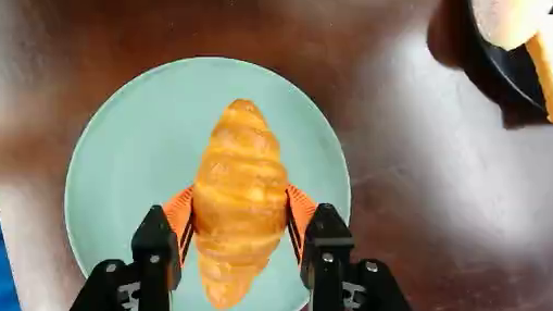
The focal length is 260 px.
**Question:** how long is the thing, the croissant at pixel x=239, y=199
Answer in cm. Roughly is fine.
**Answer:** Around 13 centimetres long.

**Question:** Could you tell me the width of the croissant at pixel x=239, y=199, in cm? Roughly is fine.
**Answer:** Around 6 centimetres, I'd say.

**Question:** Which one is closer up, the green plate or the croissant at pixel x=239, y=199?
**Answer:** That's the croissant.

